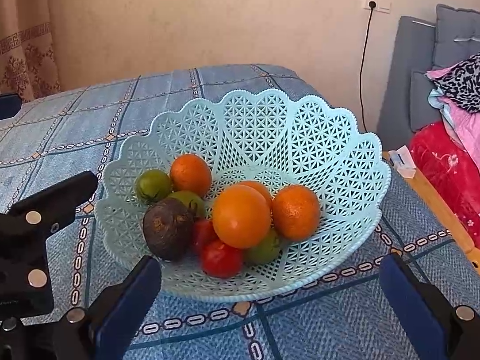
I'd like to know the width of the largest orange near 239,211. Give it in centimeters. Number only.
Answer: 3.4
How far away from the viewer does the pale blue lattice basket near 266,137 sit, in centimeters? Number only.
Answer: 27.5
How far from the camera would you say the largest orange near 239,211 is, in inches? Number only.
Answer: 6.0
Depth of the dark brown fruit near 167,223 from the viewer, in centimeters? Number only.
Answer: 16.2
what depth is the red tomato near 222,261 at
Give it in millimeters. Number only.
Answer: 157
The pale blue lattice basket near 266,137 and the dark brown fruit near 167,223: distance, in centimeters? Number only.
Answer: 14.6
